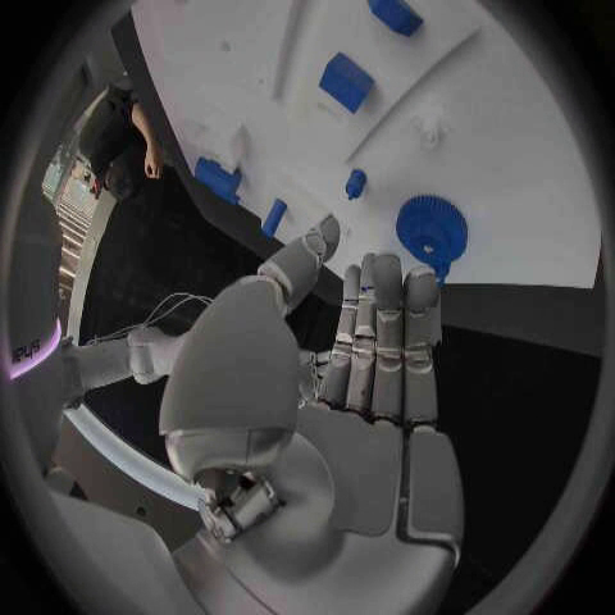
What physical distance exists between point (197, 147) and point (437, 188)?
0.794 ft

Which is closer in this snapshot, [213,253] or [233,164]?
[233,164]

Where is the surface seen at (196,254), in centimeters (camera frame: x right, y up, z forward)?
(-89.1, 34.1, 119.9)

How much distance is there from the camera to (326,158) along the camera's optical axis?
118 mm

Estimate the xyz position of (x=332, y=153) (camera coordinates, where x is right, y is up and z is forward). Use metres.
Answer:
(0.017, 0.092, 0.110)

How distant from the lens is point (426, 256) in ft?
0.407

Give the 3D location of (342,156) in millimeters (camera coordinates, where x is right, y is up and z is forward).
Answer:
(24, 88, 108)

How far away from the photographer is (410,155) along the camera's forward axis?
84 millimetres

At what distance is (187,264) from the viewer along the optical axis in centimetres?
118.7

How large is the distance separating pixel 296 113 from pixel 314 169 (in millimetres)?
47

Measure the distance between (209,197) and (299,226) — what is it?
30.7 cm

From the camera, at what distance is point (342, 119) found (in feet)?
0.274

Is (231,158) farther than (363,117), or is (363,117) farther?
(231,158)

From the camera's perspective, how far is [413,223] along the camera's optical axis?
11.0 cm

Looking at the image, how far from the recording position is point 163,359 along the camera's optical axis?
1.005 ft

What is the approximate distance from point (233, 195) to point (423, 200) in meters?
0.229

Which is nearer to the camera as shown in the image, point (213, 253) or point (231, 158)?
point (231, 158)

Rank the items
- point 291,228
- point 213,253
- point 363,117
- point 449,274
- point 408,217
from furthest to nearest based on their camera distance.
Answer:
1. point 213,253
2. point 291,228
3. point 449,274
4. point 408,217
5. point 363,117

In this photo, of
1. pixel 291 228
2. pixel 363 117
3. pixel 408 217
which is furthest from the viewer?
pixel 291 228

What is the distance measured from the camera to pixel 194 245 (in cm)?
117.7

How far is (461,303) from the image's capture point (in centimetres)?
18.0

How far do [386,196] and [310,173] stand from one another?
69 mm

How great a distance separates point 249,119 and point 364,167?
0.340 ft
